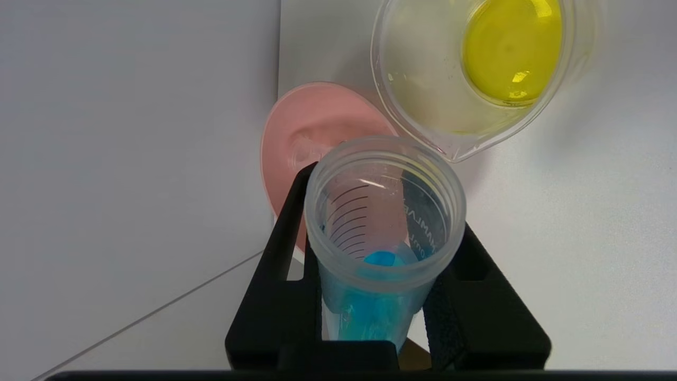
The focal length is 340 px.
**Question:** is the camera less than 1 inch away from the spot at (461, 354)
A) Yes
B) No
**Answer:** B

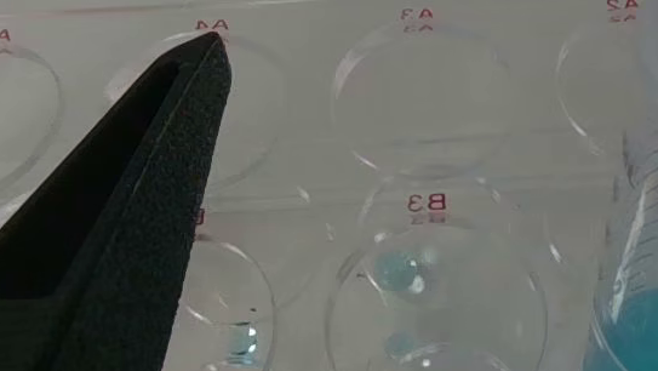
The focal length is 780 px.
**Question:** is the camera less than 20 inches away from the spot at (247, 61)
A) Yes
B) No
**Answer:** A

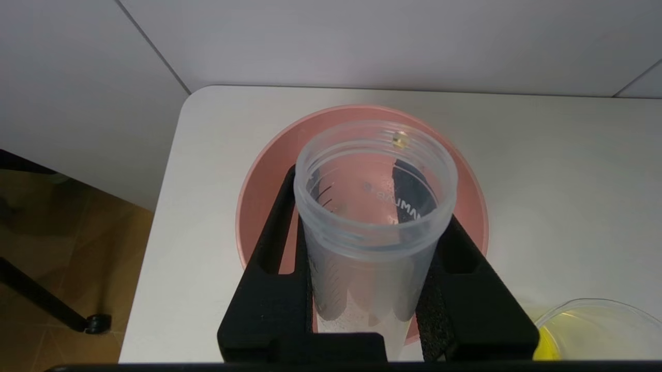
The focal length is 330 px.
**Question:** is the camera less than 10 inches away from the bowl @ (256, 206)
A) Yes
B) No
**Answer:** A

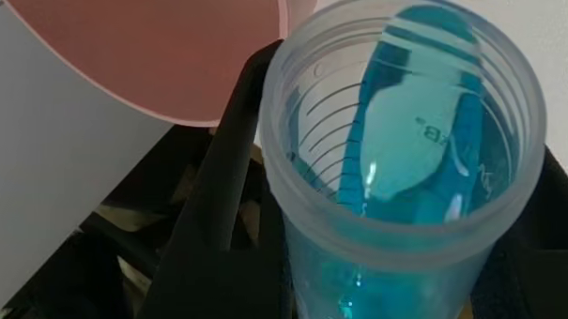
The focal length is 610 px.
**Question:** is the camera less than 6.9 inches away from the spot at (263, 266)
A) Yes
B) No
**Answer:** A

